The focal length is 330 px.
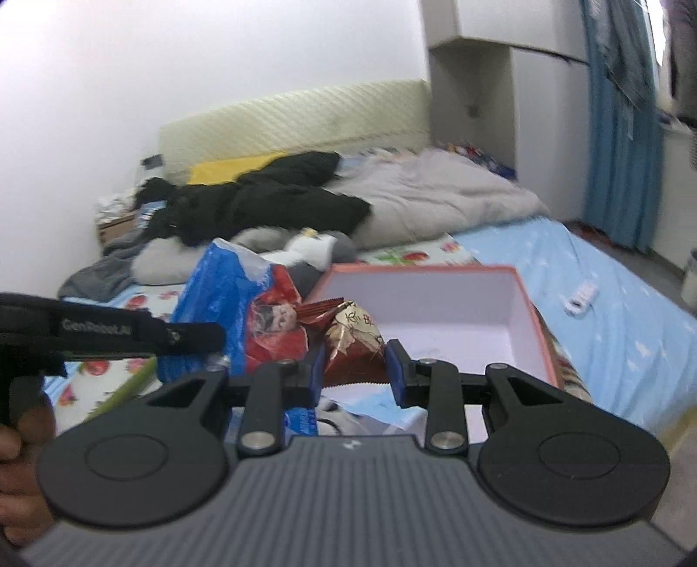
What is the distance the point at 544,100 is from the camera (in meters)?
1.609

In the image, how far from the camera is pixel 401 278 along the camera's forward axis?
0.531 meters

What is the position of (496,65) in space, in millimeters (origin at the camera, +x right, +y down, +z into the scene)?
(934, -1348, 1639)

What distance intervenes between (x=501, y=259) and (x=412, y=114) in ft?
5.285

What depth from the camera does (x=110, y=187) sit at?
172.4 cm

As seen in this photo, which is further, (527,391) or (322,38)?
(322,38)

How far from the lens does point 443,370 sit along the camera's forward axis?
3.92 inches

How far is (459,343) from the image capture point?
0.509 m

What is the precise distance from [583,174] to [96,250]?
137.33 inches

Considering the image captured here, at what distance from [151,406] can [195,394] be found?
19 millimetres

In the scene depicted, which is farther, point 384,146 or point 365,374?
point 384,146

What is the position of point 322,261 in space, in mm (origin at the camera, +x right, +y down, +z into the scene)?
(-64, -22, 673)

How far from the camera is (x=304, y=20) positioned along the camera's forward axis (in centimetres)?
167.3

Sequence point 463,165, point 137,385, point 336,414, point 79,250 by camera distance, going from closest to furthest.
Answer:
1. point 336,414
2. point 137,385
3. point 463,165
4. point 79,250

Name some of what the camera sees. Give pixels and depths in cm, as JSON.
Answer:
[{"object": "orange-rimmed box", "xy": [440, 279], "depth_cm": 51.6}, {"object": "brown snack packet", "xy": [355, 338], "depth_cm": 15.6}, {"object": "bed", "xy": [610, 314], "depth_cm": 48.0}]

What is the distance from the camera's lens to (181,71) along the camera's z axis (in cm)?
168.8

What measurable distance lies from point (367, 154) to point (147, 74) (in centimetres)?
176.0

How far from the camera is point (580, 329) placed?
0.468m
